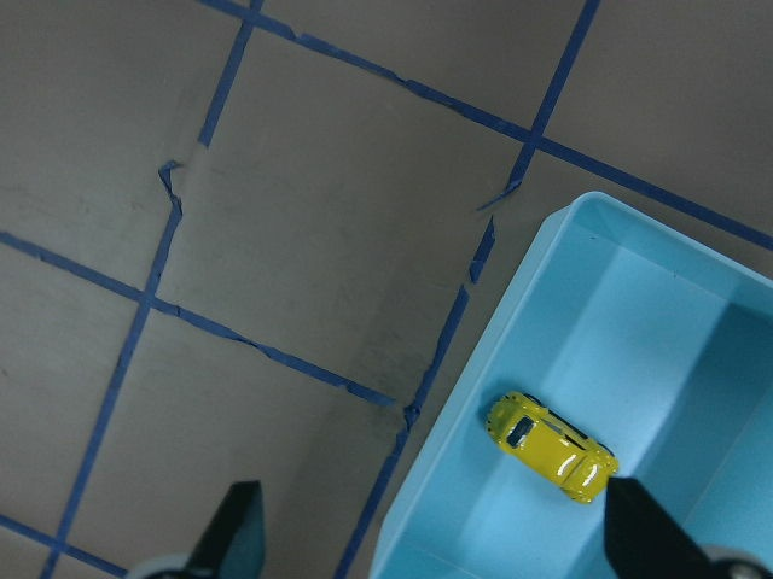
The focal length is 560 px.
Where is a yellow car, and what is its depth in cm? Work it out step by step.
Pixel: (527, 431)
Endpoints: (533, 469), (566, 422)
Span in pixels = √((566 - 533)² + (469 - 422)²) = 57 px
Physical span ≈ 4.4 cm
Distance = focal length · physical span / span in pixels = 560 · 4.4 / 57 = 43.2 cm
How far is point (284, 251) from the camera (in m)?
0.449
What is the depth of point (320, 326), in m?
0.455
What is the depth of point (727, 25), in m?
0.408
